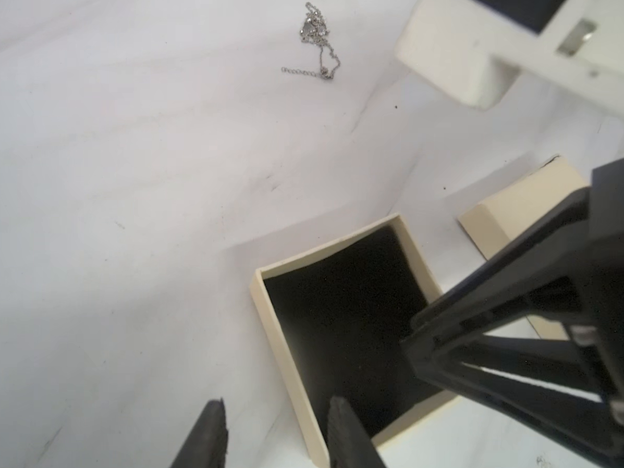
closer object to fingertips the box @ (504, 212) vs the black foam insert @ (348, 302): the black foam insert
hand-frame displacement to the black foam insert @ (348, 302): 0.035 m right / 0.026 m down / 0.079 m forward
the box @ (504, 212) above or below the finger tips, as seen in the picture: above
